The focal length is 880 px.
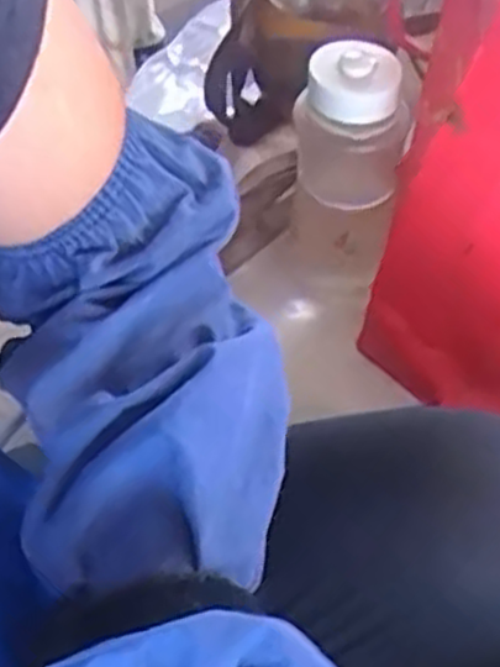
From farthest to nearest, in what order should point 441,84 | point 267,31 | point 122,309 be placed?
point 267,31, point 441,84, point 122,309

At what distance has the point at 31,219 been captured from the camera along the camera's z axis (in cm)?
28.1

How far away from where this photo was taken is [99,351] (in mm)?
292

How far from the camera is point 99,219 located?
0.992 feet

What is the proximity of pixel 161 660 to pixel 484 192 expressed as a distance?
1.178 feet

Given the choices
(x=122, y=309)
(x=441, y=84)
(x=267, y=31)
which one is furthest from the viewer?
(x=267, y=31)

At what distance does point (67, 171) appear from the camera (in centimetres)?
28.2

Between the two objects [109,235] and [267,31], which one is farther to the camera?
[267,31]

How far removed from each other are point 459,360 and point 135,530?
0.359 metres

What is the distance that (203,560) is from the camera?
0.259 meters

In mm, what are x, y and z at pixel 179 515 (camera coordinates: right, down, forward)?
(-21, 54, 261)

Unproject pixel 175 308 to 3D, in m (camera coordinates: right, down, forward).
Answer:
(-0.024, -0.007, 0.303)

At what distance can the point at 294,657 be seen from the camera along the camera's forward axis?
221 mm

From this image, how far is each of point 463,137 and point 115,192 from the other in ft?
0.856

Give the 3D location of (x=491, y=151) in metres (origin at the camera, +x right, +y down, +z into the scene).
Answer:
(0.133, -0.098, 0.488)

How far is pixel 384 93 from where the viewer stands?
0.536 meters

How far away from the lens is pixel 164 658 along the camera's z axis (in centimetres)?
22.0

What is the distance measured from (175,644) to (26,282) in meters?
0.145

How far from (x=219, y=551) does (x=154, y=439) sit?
39 millimetres

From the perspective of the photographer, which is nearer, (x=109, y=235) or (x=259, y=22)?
(x=109, y=235)

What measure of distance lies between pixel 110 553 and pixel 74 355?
0.212ft

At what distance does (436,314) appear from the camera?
56.4 cm
